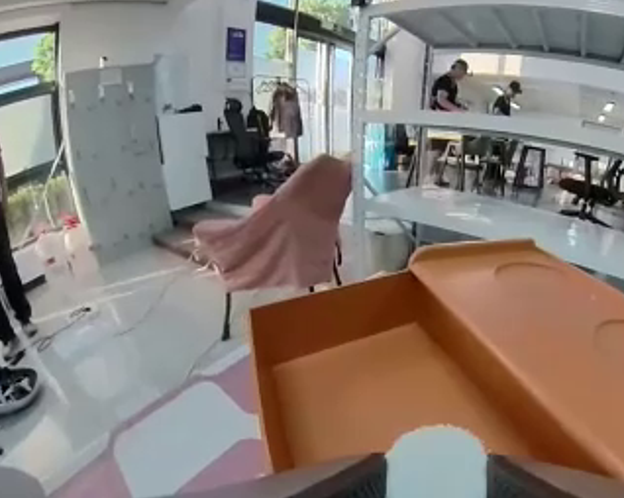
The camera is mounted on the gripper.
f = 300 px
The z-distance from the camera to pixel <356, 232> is 1.5 m.
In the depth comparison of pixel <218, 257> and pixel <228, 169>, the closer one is pixel <218, 257>.
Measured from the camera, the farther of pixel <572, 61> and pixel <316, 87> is pixel <316, 87>.
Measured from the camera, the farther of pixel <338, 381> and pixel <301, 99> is pixel <301, 99>.
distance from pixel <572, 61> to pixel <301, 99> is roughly 4.8 m
